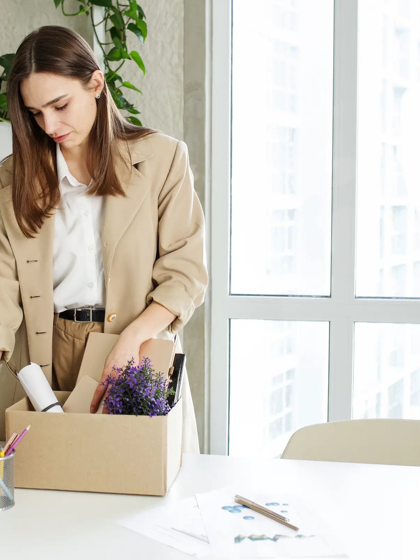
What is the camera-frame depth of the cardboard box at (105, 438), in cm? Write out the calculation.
Edge pixels: (5, 413), (182, 413)
Physical size across the view ≈ 29.7 cm
Apparent size = 182 − 5 = 177 px
Focal length ≈ 720 px
Depth = focal length × physical size / apparent size = 720 × 29.7 / 177 = 120.8 cm
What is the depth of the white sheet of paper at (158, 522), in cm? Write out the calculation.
Edge pixels: (118, 522), (196, 499)
Physical size across the view ≈ 12.4 cm
Apparent size = √((196 − 118)² + (522 − 499)²) = 81 px
Depth = focal length × physical size / apparent size = 720 × 12.4 / 81 = 110.2 cm
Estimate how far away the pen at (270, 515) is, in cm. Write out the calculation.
Edge pixels: (234, 497), (298, 527)
Physical size across the view ≈ 11.1 cm
Apparent size = √((298 − 234)² + (527 − 497)²) = 71 px
Depth = focal length × physical size / apparent size = 720 × 11.1 / 71 = 112.6 cm
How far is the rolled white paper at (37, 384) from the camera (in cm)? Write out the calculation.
Edge pixels: (32, 362), (60, 412)
Physical size across the view ≈ 10.2 cm
Apparent size = √((60 − 32)² + (412 − 362)²) = 57 px
Depth = focal length × physical size / apparent size = 720 × 10.2 / 57 = 128.8 cm
